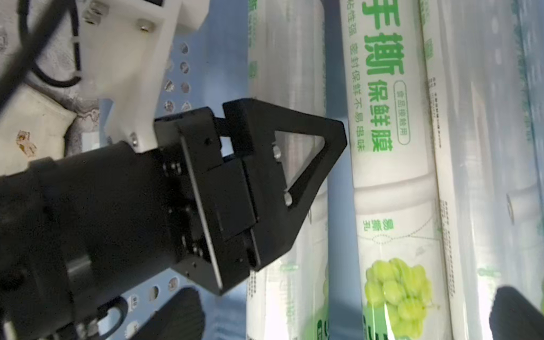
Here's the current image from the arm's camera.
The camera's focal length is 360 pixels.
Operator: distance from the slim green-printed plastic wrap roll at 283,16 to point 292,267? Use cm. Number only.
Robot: 12.9
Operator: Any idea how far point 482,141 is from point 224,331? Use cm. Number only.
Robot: 24.1
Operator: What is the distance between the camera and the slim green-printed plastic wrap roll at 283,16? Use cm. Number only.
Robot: 19.8
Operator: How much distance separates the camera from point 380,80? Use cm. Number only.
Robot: 17.7
